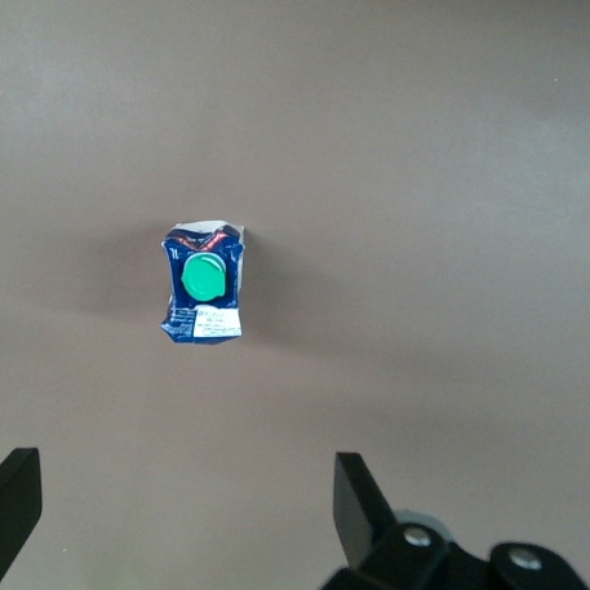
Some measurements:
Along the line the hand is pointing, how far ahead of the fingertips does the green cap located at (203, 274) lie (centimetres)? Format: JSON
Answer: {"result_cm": 19.8}
